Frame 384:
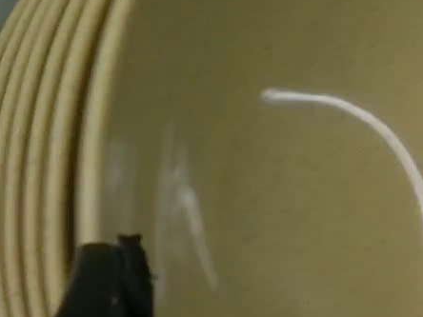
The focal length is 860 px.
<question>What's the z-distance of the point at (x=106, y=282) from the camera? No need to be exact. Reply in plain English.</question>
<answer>It's roughly 10 centimetres from the lens.</answer>
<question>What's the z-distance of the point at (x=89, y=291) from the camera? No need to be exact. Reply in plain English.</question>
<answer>10 centimetres from the camera.</answer>
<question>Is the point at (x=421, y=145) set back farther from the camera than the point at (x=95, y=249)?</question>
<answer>Yes</answer>
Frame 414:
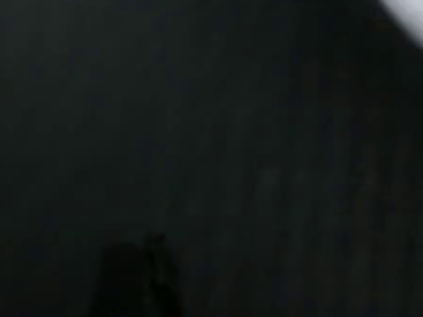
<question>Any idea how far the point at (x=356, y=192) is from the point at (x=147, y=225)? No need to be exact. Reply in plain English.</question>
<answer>That's roughly 7 centimetres.</answer>
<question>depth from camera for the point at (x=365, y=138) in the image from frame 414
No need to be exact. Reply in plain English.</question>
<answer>27 centimetres from the camera.</answer>
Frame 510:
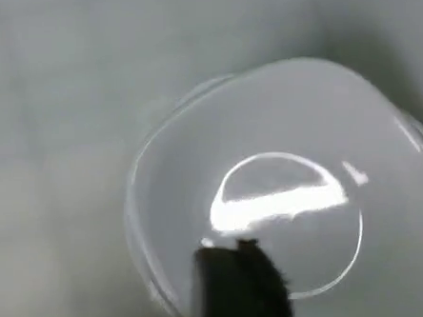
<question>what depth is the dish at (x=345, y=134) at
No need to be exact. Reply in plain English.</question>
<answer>Looks like 37 centimetres.</answer>
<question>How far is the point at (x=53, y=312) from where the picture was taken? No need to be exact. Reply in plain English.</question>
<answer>Estimated at 42 centimetres.</answer>
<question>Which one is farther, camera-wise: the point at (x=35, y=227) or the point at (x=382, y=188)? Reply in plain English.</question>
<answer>My answer is the point at (x=35, y=227).</answer>
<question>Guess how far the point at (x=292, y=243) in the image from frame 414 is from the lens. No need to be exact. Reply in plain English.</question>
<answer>Looks like 26 centimetres.</answer>
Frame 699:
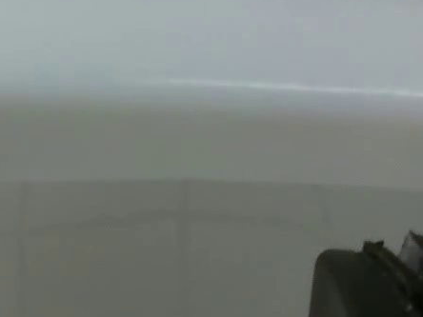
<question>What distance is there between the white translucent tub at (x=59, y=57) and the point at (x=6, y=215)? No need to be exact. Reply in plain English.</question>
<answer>Around 5 centimetres.</answer>
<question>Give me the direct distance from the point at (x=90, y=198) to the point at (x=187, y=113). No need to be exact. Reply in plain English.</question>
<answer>Somewhere around 4 centimetres.</answer>
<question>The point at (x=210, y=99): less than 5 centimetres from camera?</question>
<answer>No</answer>
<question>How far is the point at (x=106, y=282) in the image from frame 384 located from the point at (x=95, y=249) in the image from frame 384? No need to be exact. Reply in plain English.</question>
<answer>Roughly 1 centimetre.</answer>
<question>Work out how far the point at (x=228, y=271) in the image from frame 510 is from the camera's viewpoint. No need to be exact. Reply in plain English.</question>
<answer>Around 11 centimetres.</answer>
